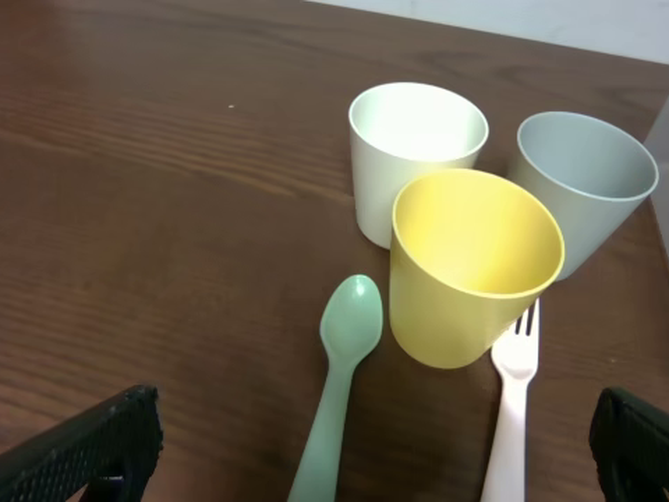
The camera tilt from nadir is 41°.
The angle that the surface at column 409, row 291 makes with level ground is 82°.
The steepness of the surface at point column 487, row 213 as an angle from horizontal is 83°.
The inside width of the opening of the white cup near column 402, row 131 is 7.2 cm.
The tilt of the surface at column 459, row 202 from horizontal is 82°.
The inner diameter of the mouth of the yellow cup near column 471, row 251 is 7.1 cm.
